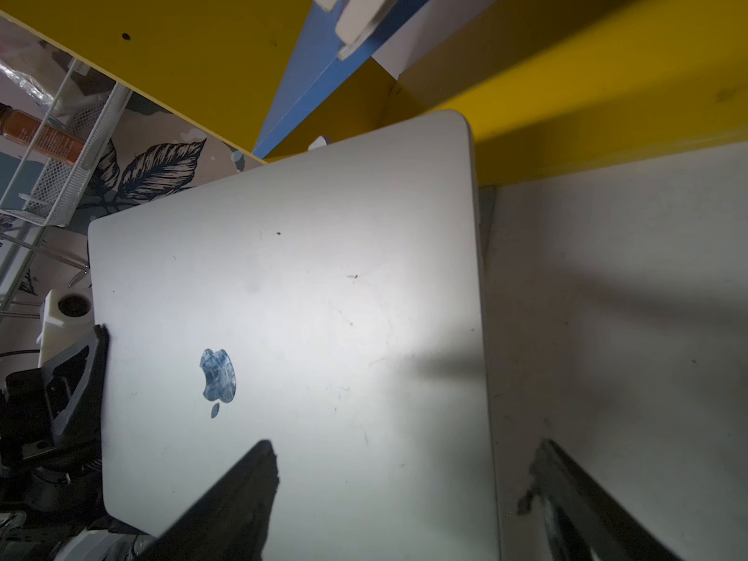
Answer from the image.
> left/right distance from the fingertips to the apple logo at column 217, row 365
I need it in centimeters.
left: 10.4
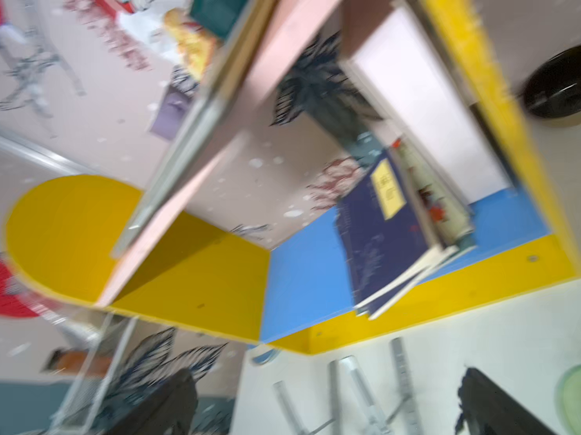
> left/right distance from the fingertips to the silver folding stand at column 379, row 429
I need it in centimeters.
right: 6.5
